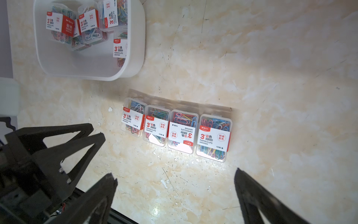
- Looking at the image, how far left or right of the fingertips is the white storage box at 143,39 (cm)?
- 6.2 centimeters left to line up with the white storage box at 143,39.
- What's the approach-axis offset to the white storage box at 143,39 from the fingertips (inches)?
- 8.2 inches more.
